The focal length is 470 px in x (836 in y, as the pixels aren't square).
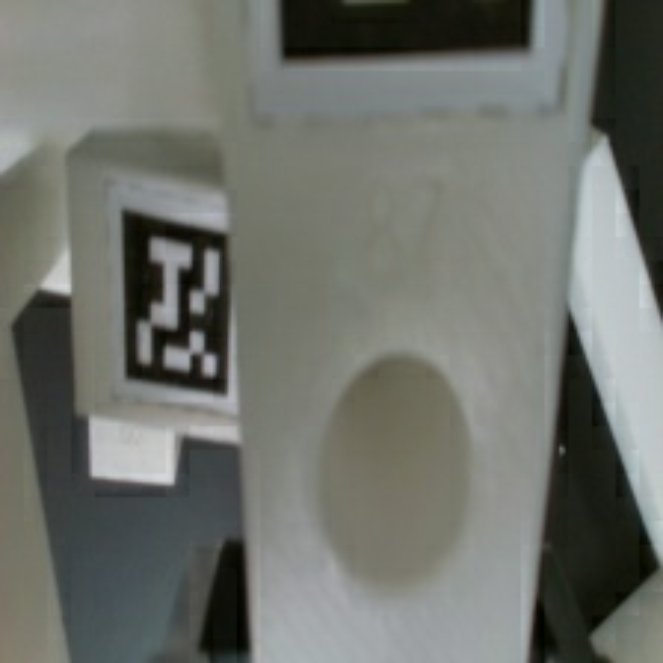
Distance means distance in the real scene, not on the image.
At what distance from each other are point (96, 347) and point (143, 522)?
14.4 centimetres

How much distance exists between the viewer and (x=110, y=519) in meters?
0.22

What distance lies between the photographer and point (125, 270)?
0.296 feet

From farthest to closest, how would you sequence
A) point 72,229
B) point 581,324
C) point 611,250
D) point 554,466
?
point 554,466, point 581,324, point 611,250, point 72,229

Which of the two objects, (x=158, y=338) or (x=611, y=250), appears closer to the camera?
(x=158, y=338)

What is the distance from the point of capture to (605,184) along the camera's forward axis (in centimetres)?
16.3

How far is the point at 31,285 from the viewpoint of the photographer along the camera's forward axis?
0.10 meters

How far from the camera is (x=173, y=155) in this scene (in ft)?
0.31

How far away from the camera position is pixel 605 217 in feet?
0.55

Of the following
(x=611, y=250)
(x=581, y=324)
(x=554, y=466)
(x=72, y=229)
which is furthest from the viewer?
(x=554, y=466)

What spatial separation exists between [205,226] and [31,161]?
4.4 cm

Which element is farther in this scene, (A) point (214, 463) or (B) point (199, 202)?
(A) point (214, 463)

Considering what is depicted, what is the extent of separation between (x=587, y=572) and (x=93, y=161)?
249 millimetres

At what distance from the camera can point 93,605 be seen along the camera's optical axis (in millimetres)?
231

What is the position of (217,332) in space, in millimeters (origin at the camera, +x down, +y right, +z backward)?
(1, -24, -94)

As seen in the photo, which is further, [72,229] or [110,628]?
[110,628]

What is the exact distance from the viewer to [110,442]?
17.8 centimetres

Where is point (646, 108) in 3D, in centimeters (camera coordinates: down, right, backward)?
(-4.9, 12.4, -18.6)

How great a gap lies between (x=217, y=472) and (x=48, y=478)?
2.97 inches

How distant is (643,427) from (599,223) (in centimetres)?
6.1

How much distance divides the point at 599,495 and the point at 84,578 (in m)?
0.25

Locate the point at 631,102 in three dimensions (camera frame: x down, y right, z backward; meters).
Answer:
(-0.050, 0.117, -0.186)

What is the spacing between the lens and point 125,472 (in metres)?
0.18
